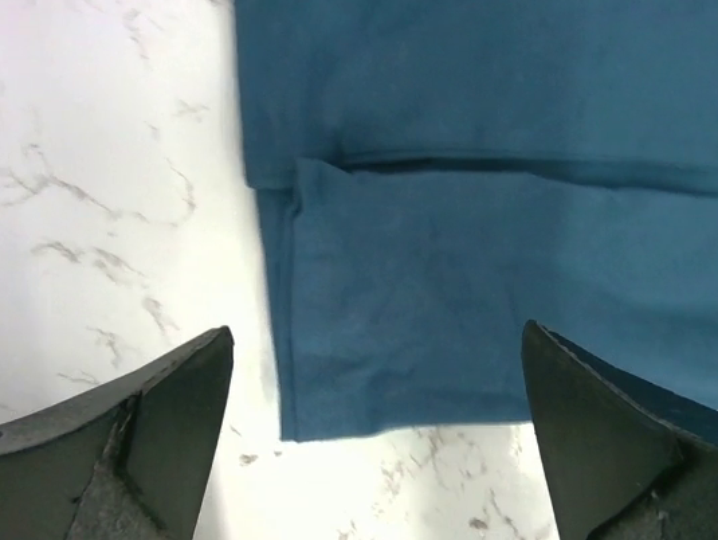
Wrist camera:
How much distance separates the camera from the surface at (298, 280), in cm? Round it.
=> 24 cm or so.
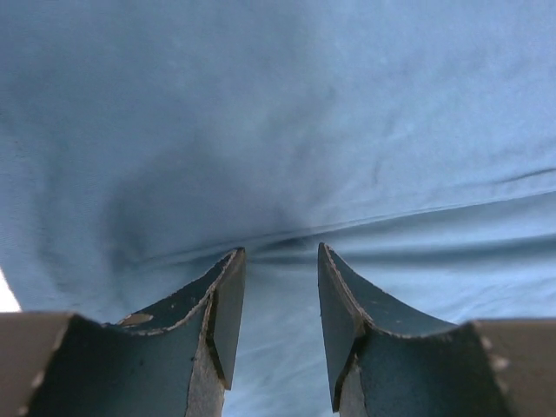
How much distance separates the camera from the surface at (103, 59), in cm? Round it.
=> 11 cm or so.
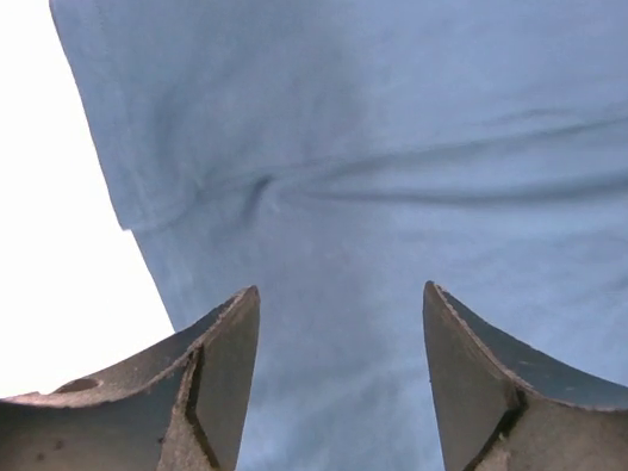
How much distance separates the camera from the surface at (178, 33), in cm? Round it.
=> 24 cm or so.
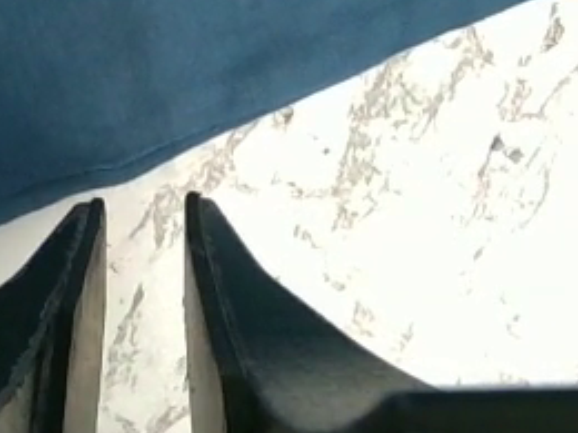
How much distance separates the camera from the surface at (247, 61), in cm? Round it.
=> 16 cm or so.
